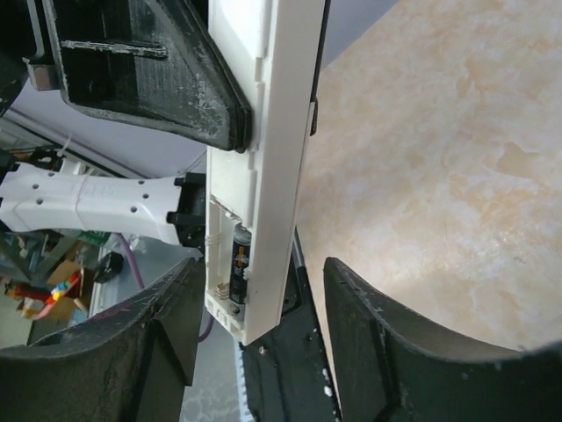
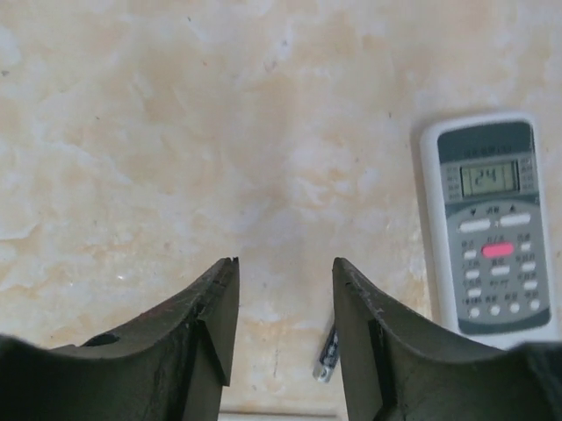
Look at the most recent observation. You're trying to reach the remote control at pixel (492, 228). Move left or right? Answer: Right.
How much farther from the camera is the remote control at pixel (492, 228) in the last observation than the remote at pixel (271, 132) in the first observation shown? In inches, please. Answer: 2.9 in.
